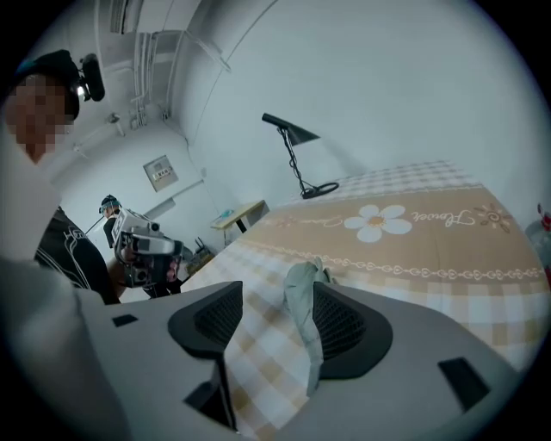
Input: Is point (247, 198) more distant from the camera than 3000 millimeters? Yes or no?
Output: no
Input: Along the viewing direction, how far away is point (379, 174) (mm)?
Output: ~531 millimeters
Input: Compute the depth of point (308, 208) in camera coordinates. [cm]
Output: ~59.7 centimeters
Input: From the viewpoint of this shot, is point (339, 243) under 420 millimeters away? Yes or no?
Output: yes
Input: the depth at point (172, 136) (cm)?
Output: ~184.7 centimeters
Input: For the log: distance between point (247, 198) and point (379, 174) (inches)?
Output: ~53.5 inches
